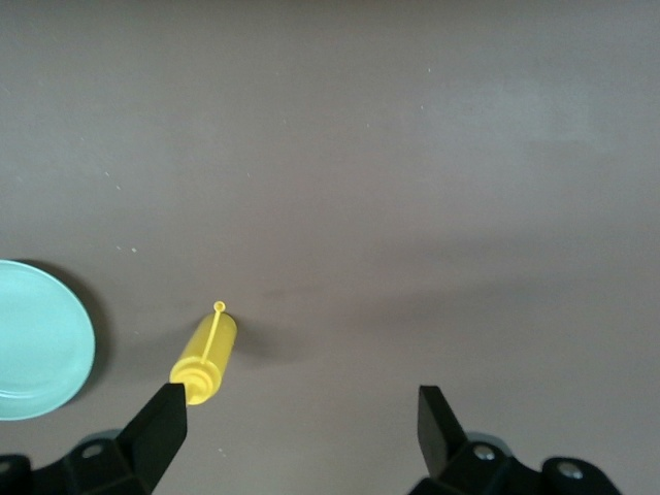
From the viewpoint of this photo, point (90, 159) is 0.466 m away.
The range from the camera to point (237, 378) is 0.528 m.
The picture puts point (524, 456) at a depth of 0.593 m.
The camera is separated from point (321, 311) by 0.524 m.
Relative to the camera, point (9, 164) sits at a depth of 0.458 m.
